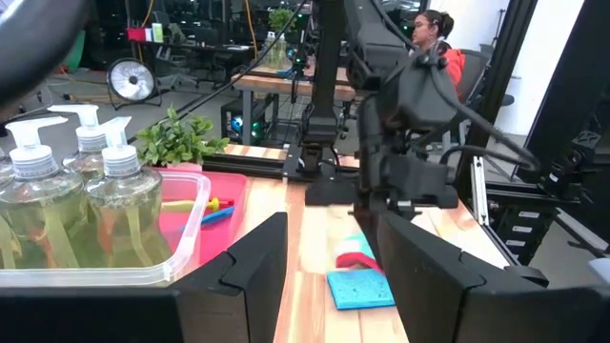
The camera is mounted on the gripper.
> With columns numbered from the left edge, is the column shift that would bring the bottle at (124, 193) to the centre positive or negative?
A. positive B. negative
A. positive
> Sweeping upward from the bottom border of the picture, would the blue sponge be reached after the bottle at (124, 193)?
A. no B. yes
A. no
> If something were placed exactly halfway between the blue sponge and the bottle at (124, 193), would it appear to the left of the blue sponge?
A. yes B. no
A. yes
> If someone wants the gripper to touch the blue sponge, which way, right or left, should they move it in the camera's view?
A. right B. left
A. right
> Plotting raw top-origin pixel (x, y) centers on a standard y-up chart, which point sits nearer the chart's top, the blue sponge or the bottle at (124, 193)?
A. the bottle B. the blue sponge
B. the blue sponge
